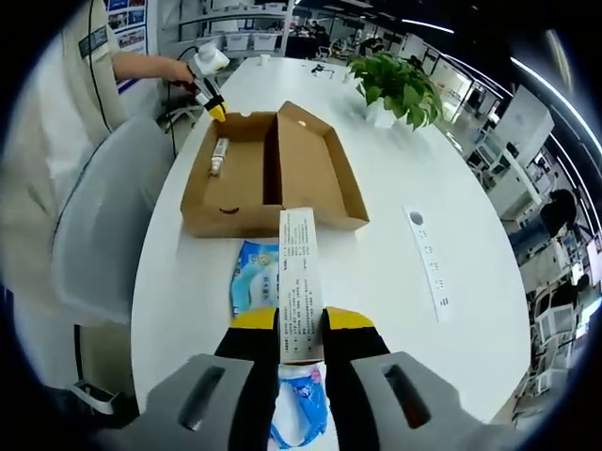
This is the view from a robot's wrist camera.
[request] Can you estimate how wide the white printed label strip near <301, 282> actually is?
[reply] 2.6 cm
[request] The white printed label strip near <301, 282> — depth?
[reply] 12.0 cm
